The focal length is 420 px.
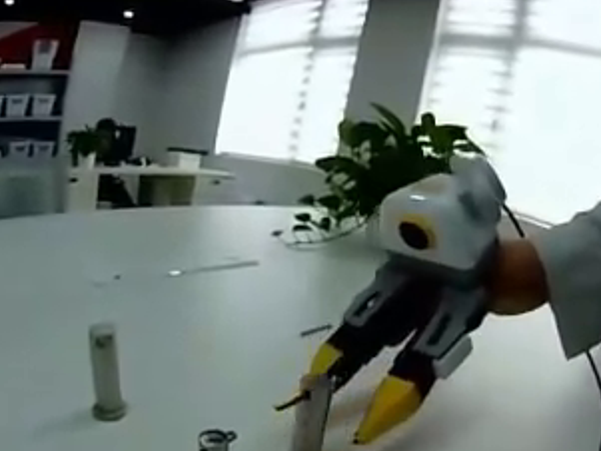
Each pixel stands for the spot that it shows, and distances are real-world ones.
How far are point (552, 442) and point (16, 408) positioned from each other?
43.9 centimetres

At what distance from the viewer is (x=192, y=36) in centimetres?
507.1

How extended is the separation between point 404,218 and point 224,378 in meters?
0.196

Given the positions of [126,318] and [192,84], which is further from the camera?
[192,84]

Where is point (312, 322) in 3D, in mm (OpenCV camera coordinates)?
(14, 115, 491)

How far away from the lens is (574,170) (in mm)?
2153

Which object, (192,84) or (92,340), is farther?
(192,84)

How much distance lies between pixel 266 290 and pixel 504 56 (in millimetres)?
2670

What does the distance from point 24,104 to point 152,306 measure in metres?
5.063

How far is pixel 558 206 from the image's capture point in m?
2.220

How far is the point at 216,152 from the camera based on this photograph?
4599mm

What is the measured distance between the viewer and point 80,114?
185.94 inches

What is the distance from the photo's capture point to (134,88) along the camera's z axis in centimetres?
522.9

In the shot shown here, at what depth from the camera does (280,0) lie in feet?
13.441

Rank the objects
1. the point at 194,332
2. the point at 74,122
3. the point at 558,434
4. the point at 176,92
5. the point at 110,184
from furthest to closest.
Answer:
the point at 176,92 > the point at 74,122 > the point at 110,184 > the point at 194,332 > the point at 558,434

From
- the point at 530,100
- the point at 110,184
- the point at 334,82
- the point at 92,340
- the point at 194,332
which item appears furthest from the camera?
the point at 110,184

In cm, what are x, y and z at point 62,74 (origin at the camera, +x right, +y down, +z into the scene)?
(-288.5, -202.8, 438.8)

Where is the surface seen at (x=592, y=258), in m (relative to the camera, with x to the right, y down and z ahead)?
(0.220, 0.013, 0.267)

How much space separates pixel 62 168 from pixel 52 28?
469.8 centimetres

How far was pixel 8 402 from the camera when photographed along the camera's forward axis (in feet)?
0.788

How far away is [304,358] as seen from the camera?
0.389 meters

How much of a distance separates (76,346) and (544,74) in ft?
9.333

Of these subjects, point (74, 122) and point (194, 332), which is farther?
point (74, 122)
